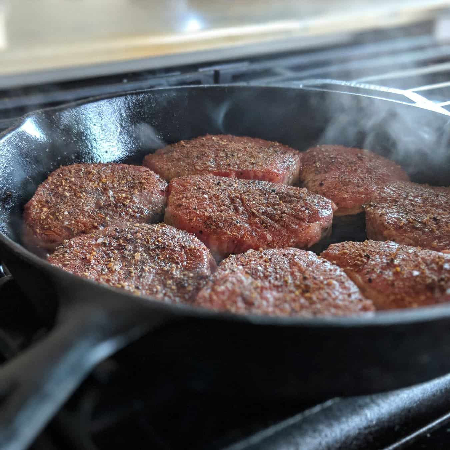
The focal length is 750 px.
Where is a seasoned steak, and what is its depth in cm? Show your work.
Position in the image: (282, 286)
Opposite edges: (209, 282), (371, 302)
Size in pixels = √((371 − 209)² + (302 − 282)²) = 163 px
True size ≈ 8.3 cm
Depth = focal length × true size / size in pixels = 750 × 8.3 / 163 = 38.2 cm
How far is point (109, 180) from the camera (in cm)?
49.6
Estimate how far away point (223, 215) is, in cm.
46.5
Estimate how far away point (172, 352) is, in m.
0.322
